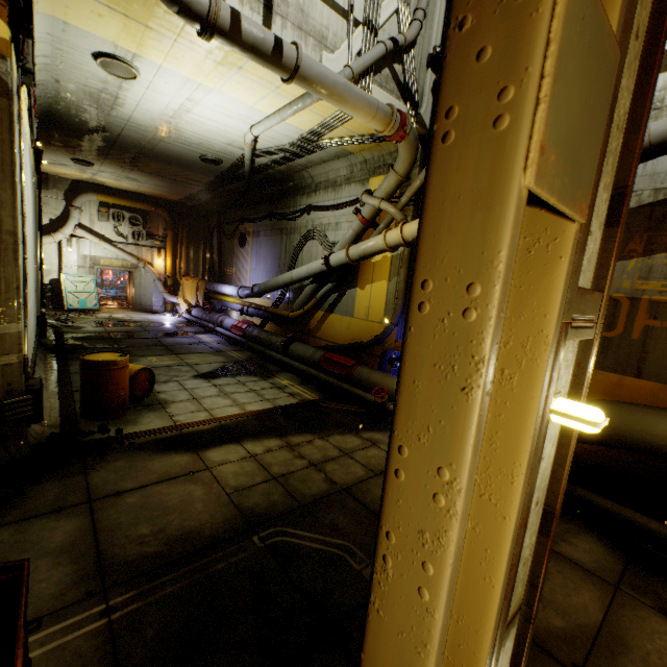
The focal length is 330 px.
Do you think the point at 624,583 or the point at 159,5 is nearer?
the point at 624,583

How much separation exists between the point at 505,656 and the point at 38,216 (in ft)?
55.4

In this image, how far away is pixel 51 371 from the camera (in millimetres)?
8680

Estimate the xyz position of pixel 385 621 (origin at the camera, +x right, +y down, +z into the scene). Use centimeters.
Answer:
(16, 91, 105)

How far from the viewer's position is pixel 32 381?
5.05m

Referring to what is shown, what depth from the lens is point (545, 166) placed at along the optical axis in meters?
0.77

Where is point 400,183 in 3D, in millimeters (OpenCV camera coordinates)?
(1839, -4092, 9125)

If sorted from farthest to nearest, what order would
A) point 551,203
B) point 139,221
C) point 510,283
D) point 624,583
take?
point 139,221
point 624,583
point 551,203
point 510,283

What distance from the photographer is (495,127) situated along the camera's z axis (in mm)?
766

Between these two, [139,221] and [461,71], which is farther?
[139,221]

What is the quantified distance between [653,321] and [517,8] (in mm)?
7091

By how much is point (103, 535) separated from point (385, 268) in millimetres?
8789

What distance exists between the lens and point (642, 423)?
16.1ft

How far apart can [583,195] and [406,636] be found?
139cm

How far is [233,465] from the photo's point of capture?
538 cm

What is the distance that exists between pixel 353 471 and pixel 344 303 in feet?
22.8

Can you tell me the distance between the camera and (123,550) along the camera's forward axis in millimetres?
3576

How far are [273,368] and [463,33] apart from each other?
10906 millimetres

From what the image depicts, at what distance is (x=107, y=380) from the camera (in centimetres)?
629

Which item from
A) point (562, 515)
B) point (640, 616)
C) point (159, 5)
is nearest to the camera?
point (640, 616)

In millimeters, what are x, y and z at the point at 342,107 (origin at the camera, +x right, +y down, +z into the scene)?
(181, -4606, 6809)

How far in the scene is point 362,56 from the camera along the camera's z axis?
6934 millimetres

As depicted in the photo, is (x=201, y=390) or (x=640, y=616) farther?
(x=201, y=390)
